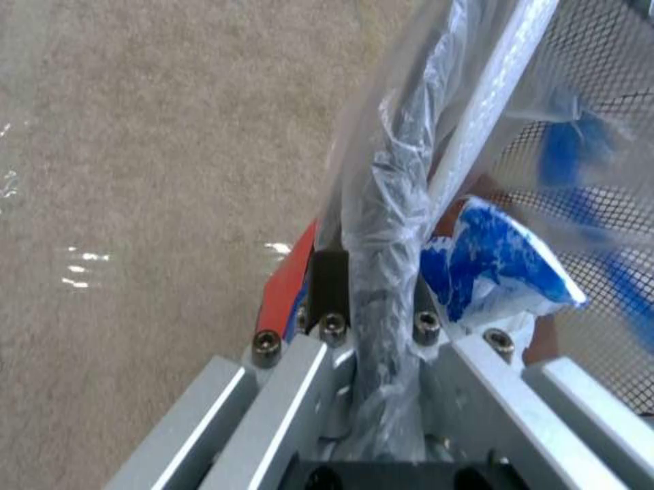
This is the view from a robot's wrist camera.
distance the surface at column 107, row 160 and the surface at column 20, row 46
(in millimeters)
Roughly 166 millimeters
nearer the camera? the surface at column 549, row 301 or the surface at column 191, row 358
The surface at column 549, row 301
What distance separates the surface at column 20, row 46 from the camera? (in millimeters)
Roughly 432 millimeters
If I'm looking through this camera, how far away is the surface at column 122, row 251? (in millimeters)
Roughly 394 millimeters
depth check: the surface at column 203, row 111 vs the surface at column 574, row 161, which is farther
The surface at column 203, row 111
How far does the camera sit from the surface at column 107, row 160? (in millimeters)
Roughly 422 millimeters
